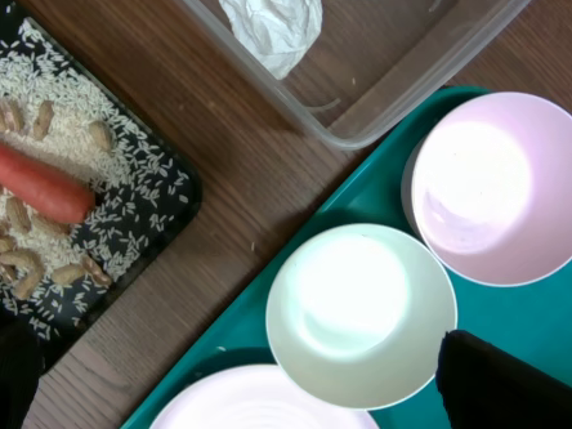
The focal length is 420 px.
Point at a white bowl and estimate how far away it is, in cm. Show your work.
Position in the image: (361, 313)
Opposite edges: (322, 398), (398, 230)
Size in the image = √((398 - 322)² + (398 - 230)²) = 184 px
Real size ≈ 11.8 cm
Distance from the camera = focal length × real size / size in the image = 420 × 11.8 / 184 = 26.9 cm
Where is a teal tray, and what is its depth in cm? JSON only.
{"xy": [570, 321], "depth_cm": 30.7}
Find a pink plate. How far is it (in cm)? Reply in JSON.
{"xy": [246, 397], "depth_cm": 30.6}
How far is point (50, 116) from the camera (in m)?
0.291
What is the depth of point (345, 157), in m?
0.301
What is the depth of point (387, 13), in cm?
29.3
